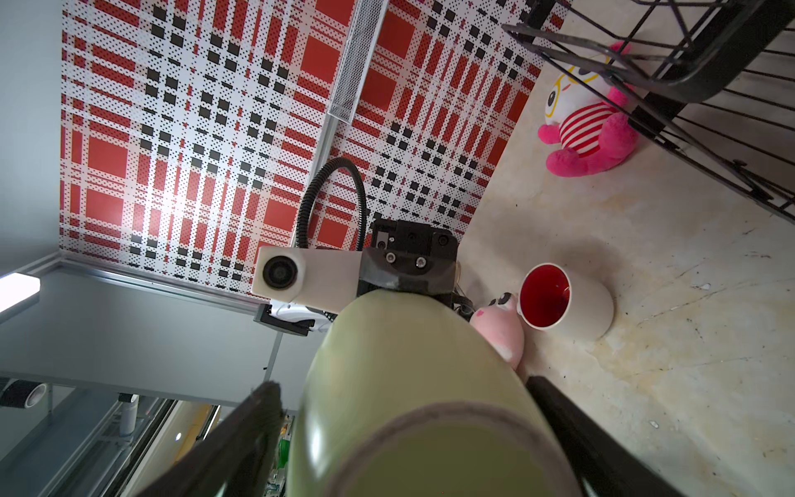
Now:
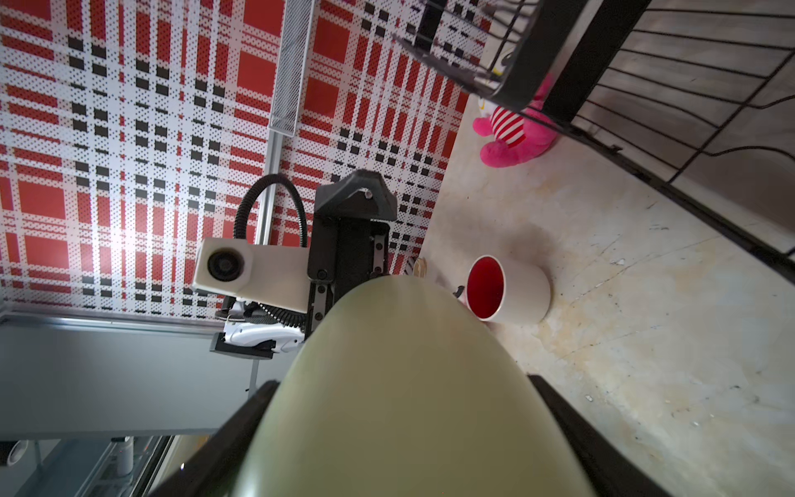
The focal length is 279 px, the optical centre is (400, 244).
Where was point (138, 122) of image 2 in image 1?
[204, 93]
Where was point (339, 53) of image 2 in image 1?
[402, 48]
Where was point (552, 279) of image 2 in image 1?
[617, 296]
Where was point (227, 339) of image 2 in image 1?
[273, 312]
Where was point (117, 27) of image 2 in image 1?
[199, 1]
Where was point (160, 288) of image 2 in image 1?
[200, 257]
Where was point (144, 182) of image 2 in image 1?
[201, 151]
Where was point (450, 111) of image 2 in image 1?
[502, 117]
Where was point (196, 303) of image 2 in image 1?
[231, 276]
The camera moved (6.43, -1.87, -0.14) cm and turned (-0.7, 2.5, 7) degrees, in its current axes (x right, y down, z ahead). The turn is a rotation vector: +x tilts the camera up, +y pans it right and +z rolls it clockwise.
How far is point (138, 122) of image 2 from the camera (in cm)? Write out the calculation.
Match in image 1: (204, 93)
Lens distortion: small, but non-square pixels can throw off triangulation
Depth by eye ≈ 59.6 cm
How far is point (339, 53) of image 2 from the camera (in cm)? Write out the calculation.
Match in image 1: (402, 48)
Lens distortion: small, but non-square pixels can throw off triangulation
Depth by eye ≈ 64.7 cm
